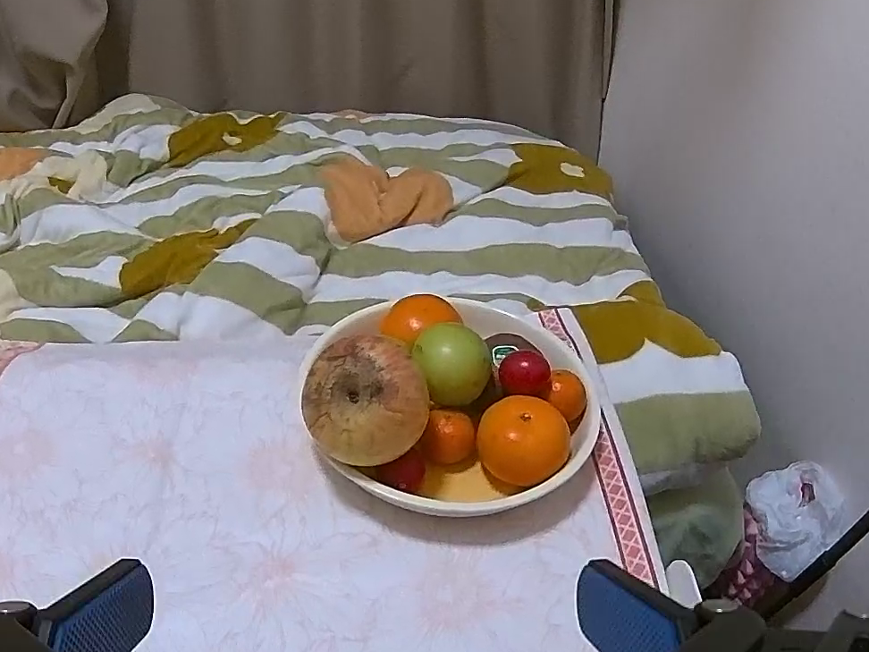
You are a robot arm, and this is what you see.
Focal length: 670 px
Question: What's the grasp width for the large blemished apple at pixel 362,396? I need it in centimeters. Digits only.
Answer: 6.9

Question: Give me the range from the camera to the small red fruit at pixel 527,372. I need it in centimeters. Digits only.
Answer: 41.3

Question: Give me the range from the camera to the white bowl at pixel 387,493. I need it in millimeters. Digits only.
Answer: 376

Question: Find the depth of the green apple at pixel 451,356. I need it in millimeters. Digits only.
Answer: 410

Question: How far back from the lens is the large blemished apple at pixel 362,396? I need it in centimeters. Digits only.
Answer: 35.9

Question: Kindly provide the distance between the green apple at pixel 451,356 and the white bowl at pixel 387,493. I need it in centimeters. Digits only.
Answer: 9.6

